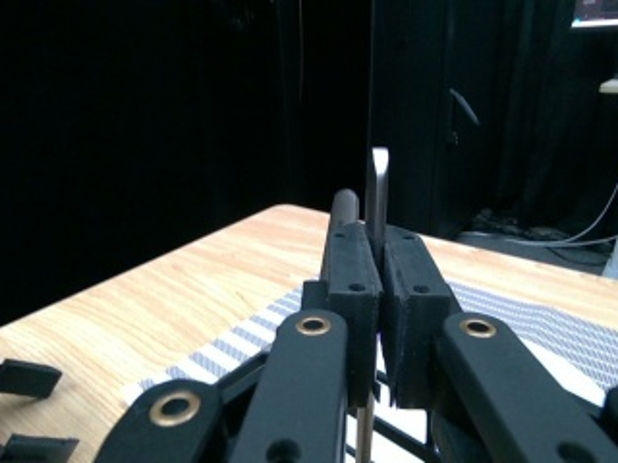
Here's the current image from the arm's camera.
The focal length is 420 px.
<question>How far into the scene is the surface at (85, 53), counting from the camera?
(1) 64 in (2) 99 in (3) 41 in</question>
<answer>3</answer>
<question>Along the viewing direction, how far away is the metal utensil handle at (377, 182)?
(1) 2 in (2) 4 in</question>
<answer>2</answer>
<question>From the camera's point of view, which is nearer: the surface at (143, 43) or the surface at (414, 47)?
(1) the surface at (414, 47) (2) the surface at (143, 43)</question>
<answer>2</answer>
<question>Is the surface at (541, 178) more in the foreground than the surface at (95, 60)?
(1) Yes (2) No</question>
<answer>2</answer>
<question>How far is the surface at (107, 49) from where the picture was taken?
(1) 43 in (2) 93 in</question>
<answer>1</answer>
<question>How far does the surface at (435, 180) lie from the point of view of this shot?
(1) 21 in (2) 36 in (3) 60 in</question>
<answer>3</answer>
